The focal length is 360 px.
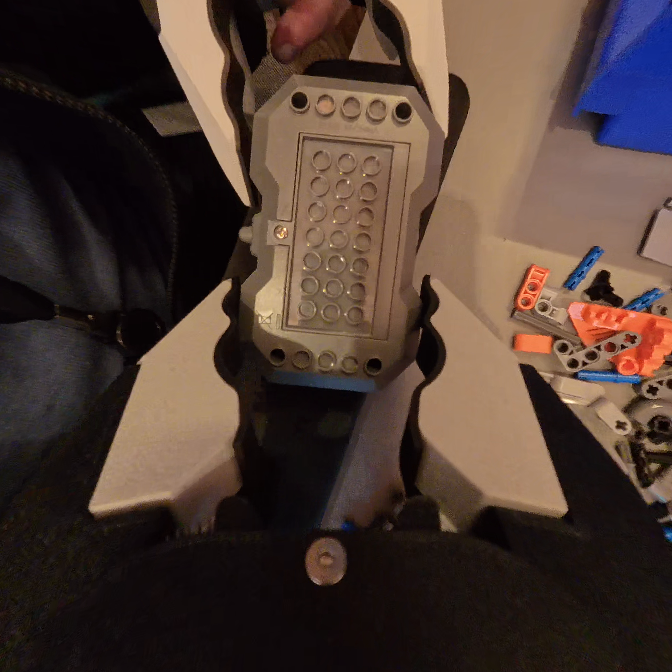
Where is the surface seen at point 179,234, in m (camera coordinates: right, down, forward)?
(-0.109, -0.072, 0.242)

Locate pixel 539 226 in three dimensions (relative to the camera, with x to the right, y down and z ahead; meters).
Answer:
(0.103, -0.057, 0.181)

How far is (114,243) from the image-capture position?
0.709 ft

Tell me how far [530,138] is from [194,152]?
281mm

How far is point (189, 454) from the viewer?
6.9 cm

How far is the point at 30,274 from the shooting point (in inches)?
6.97

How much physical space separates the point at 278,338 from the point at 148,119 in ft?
1.242

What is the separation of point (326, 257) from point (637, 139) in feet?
0.535

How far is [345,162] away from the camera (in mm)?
111

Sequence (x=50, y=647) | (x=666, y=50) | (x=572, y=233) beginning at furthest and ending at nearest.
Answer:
(x=572, y=233) → (x=666, y=50) → (x=50, y=647)

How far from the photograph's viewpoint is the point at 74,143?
0.622ft

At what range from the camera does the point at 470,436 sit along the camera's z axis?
0.241 ft

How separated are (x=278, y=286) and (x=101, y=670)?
0.304ft

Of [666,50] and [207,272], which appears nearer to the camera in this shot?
[666,50]

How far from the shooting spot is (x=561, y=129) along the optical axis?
0.181 m

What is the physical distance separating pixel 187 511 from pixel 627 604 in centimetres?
6.8

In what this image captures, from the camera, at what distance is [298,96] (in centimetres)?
10.7

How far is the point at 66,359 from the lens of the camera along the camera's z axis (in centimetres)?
19.6

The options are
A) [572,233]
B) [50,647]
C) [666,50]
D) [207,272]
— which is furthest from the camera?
[207,272]

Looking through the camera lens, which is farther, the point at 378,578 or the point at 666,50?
the point at 666,50

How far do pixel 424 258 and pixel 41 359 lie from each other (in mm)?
211

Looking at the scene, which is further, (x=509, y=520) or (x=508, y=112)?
(x=508, y=112)

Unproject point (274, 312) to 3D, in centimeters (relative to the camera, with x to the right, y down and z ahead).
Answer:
(-2.1, -0.8, 11.9)
